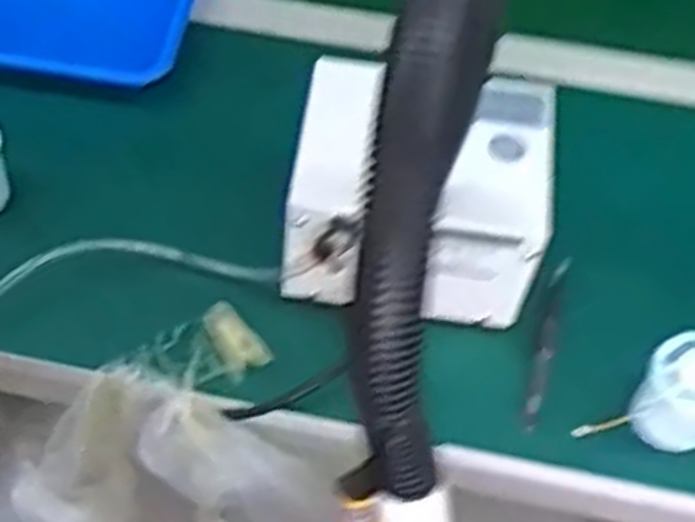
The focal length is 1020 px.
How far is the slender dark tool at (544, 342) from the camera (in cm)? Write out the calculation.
Edge pixels: (560, 260), (530, 430)
Real size parallel to the image plane ≈ 11.5 cm
Size in pixels = √((560 − 530)² + (430 − 260)²) = 173 px
Distance from the camera = focal length × real size ÷ size in pixels = 1020 × 11.5 ÷ 173 = 67.8 cm
